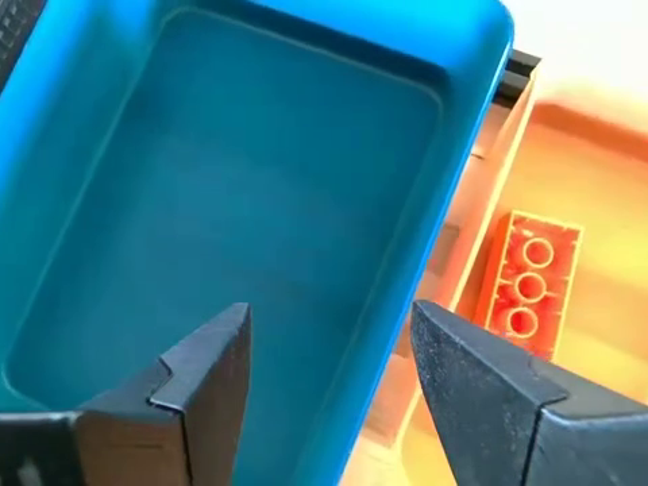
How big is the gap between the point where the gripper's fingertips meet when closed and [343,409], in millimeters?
100

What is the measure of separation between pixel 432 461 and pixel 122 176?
22.1 centimetres

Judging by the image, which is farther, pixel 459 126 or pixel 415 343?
pixel 459 126

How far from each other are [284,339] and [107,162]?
14.1 cm

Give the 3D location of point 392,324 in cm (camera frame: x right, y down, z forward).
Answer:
(2.5, 3.1, 16.6)

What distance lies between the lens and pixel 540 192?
0.754ft

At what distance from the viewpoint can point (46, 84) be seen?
19.5 cm

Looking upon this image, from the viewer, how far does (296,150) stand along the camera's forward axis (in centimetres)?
23.8

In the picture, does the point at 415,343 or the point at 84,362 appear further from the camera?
the point at 84,362

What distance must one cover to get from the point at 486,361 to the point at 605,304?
186mm

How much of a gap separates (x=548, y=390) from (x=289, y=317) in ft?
0.555

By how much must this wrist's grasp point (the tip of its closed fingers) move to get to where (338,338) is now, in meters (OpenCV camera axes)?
(0.004, 0.029, 0.114)

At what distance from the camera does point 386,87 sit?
0.243 metres

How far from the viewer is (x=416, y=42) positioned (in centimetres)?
21.9

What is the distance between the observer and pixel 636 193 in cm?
23.1

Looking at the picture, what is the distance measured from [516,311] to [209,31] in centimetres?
22.0

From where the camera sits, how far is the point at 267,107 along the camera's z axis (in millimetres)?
242

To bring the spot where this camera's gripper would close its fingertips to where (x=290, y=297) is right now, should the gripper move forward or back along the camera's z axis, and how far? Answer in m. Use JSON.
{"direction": "forward", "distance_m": 0.117}

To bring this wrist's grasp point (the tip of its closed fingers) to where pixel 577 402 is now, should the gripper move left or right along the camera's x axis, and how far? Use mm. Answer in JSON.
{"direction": "right", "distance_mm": 31}

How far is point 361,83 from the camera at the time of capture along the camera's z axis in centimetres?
24.3

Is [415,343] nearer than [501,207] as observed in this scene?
Yes

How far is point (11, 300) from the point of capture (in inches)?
8.68

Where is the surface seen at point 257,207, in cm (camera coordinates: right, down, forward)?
(-3.6, -1.9, 23.4)

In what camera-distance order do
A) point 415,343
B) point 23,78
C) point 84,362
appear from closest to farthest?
1. point 415,343
2. point 23,78
3. point 84,362

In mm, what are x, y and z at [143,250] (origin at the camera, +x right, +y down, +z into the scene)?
(-98, 4, 232)

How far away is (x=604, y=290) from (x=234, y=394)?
0.687 feet

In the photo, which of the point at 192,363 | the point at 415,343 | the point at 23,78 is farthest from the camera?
the point at 23,78
